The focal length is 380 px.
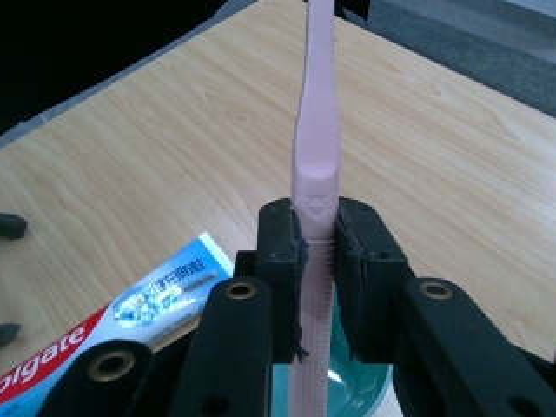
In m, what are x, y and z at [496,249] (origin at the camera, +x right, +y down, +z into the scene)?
(0.168, 0.031, 0.288)

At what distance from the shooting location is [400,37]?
1.376m

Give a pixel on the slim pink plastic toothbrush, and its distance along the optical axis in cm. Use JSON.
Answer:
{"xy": [313, 164], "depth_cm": 9.0}

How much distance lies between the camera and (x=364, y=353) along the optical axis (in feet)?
0.258

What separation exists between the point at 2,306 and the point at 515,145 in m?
0.461

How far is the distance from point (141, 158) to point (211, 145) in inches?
2.79

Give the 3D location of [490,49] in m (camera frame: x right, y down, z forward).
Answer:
(0.736, -0.550, 1.290)

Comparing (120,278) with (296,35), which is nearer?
(120,278)

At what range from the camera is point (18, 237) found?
0.337 metres

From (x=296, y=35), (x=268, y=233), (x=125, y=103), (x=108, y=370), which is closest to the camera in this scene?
(x=108, y=370)

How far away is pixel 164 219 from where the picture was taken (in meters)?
0.335

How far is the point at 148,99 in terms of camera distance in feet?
1.395

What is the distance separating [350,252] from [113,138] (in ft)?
1.236

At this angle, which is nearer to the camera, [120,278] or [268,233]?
[268,233]

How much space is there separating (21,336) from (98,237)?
9.3 cm

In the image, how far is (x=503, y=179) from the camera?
32.1 centimetres

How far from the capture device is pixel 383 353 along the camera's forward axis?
0.079 meters

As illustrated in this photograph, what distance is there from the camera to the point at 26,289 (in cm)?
31.1
